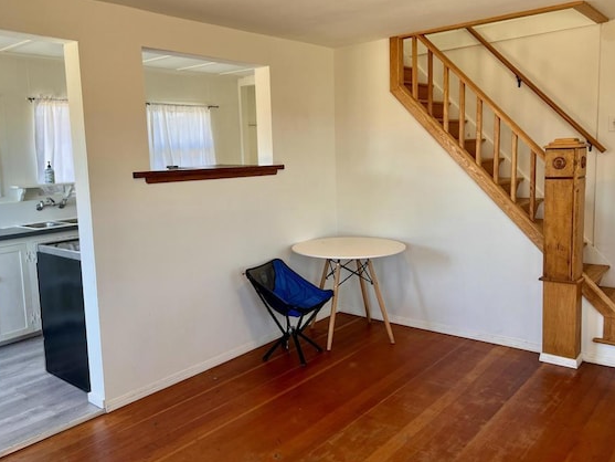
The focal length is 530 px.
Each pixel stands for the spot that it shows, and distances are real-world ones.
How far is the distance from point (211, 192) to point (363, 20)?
4.97 feet

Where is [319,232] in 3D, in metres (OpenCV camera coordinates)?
(0.10, 0.01, 4.48)

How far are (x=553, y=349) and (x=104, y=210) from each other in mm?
2927

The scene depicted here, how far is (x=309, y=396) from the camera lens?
10.3 ft

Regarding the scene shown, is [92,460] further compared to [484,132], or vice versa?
[484,132]

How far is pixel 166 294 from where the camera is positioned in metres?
3.27

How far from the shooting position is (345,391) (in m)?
3.19

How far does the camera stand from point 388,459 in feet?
8.21

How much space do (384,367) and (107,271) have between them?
187 centimetres

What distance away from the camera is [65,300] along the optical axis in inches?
127

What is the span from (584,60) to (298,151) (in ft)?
7.10

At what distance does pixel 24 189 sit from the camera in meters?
4.54

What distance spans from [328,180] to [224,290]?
4.72 feet

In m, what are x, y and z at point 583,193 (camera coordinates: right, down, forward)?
(1.78, -0.24, 3.48)

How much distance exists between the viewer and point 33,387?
331 centimetres

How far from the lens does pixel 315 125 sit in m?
4.35

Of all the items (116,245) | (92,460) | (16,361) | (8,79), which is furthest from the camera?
(8,79)

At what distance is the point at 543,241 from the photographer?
3.54m

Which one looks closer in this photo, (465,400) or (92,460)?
(92,460)

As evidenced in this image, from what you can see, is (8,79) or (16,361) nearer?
(16,361)

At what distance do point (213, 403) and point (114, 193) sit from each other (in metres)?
1.34

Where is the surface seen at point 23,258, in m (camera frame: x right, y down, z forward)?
(-2.24, 0.21, 4.11)

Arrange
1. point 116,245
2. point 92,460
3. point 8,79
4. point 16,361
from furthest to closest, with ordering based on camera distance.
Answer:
1. point 8,79
2. point 16,361
3. point 116,245
4. point 92,460
